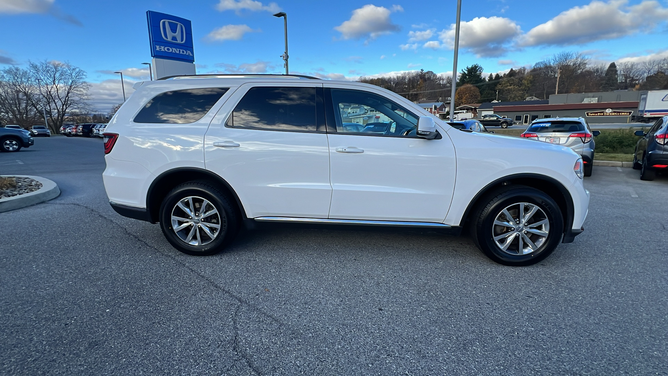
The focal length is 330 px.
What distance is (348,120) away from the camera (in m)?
3.45

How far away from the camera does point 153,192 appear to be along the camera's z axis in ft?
11.7

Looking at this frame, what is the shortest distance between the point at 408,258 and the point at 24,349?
10.4ft

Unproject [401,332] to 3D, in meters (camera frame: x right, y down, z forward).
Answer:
(0.48, 1.03, 2.35)

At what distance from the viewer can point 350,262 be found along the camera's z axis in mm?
3480

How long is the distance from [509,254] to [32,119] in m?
72.1

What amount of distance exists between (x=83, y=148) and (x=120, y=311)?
2194 centimetres

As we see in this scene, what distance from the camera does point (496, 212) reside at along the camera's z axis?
3.25m

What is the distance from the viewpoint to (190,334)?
230 centimetres

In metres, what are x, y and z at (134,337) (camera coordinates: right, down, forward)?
(-1.37, 1.03, 2.27)

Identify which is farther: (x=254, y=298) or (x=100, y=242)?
(x=100, y=242)

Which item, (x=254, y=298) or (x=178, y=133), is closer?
(x=254, y=298)

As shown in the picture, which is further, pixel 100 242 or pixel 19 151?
pixel 19 151

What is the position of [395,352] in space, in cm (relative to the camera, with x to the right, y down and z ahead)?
(40, 107, 215)

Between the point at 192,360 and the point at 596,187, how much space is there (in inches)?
329

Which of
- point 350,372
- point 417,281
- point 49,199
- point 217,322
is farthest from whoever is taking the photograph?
point 49,199

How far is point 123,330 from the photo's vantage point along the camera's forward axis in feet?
7.66

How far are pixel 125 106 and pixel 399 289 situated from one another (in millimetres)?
3478

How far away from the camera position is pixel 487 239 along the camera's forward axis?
330 cm

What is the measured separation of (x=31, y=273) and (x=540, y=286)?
476 centimetres

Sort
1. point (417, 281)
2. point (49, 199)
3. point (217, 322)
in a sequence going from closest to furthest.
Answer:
point (217, 322), point (417, 281), point (49, 199)

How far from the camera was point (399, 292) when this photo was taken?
2879mm

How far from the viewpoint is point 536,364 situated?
2.04 meters
